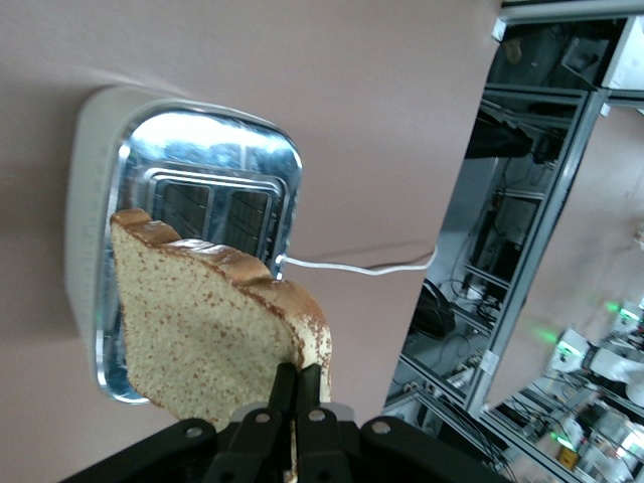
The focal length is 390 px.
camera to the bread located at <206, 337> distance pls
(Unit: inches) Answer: 7 inches
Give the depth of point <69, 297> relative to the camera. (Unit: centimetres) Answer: 40 centimetres
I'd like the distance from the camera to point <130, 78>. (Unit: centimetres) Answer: 39 centimetres
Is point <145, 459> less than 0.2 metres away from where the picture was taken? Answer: yes
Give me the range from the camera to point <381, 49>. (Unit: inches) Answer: 22 inches
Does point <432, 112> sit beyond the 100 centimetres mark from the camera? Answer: no
